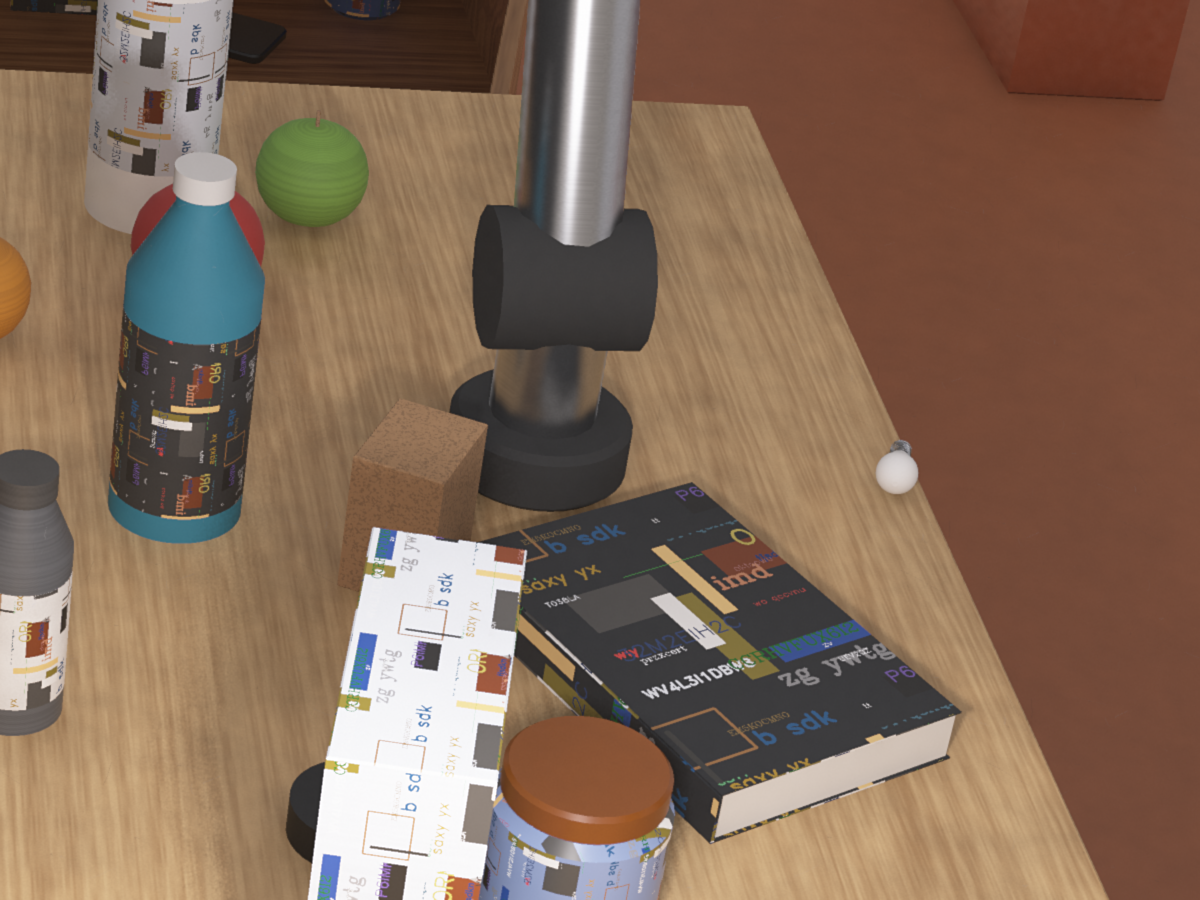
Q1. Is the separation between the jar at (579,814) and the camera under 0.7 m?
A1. Nope

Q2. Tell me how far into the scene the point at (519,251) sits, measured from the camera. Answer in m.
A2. Close to 1.72 m.

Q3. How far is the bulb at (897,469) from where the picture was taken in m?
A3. Roughly 1.83 m from the viewpoint.

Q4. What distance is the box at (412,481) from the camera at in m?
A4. It's about 1.65 m away.

